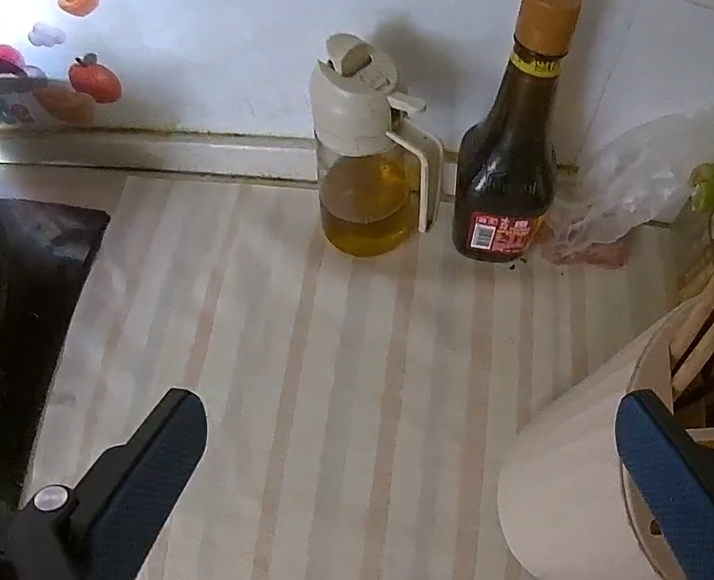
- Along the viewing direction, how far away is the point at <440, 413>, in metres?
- 0.359 metres
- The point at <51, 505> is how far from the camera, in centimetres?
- 7.0 centimetres
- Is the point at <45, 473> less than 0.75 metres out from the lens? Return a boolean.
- true
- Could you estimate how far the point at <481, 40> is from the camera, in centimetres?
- 29.8 centimetres
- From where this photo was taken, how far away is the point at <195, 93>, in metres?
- 0.392 metres
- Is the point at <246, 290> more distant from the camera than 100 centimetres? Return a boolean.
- false
